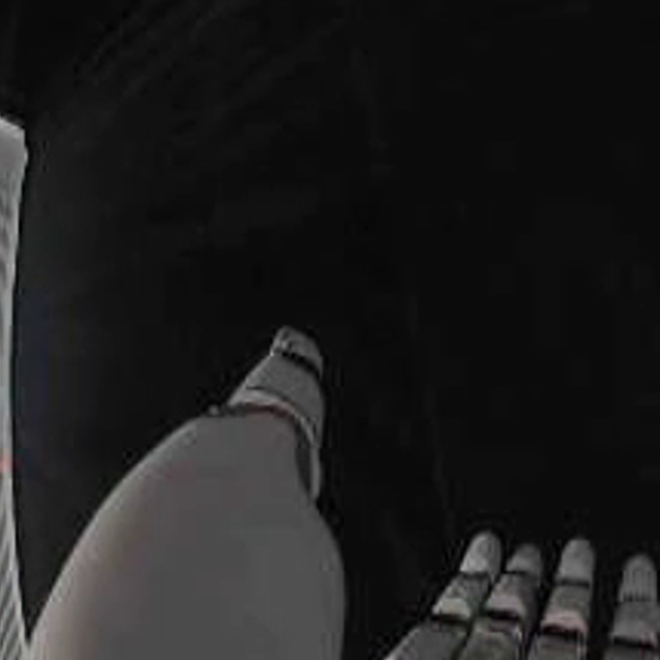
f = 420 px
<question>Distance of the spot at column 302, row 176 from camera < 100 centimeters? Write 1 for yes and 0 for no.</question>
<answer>1</answer>
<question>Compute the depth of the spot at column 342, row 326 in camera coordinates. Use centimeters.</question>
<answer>68.1 centimeters, roughly.</answer>
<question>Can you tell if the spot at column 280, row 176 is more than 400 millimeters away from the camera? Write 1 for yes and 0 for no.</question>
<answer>1</answer>
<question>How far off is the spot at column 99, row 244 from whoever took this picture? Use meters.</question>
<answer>1.128 meters, roughly.</answer>
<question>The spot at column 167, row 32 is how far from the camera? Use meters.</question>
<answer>1.258 meters, roughly.</answer>
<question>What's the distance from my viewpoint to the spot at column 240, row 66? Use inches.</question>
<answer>Depth: 40.0 inches.</answer>
